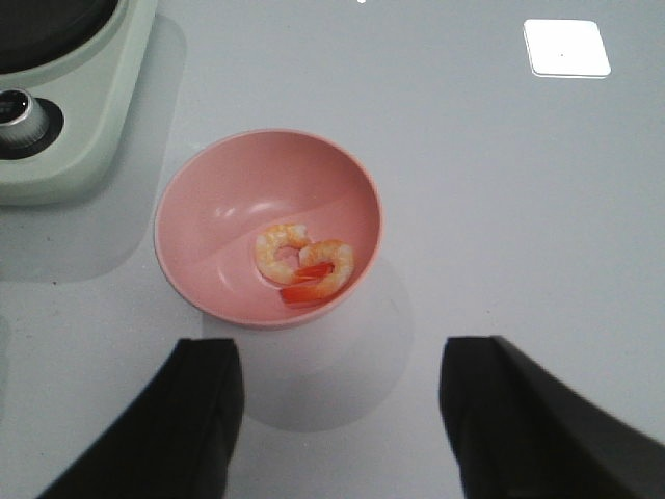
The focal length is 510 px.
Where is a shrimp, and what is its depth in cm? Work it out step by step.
Pixel: (281, 236)
Opposite edges: (278, 224), (287, 284)
Size in the image = √((287 − 278)² + (284 − 224)²) = 61 px
True size ≈ 4.3 cm
Depth = focal length × true size / size in the image = 510 × 4.3 / 61 = 36.0 cm
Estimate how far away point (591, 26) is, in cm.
47.6
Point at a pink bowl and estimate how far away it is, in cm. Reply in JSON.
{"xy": [260, 179], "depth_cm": 35.1}
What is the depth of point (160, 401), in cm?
9.0
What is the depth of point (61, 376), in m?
0.318
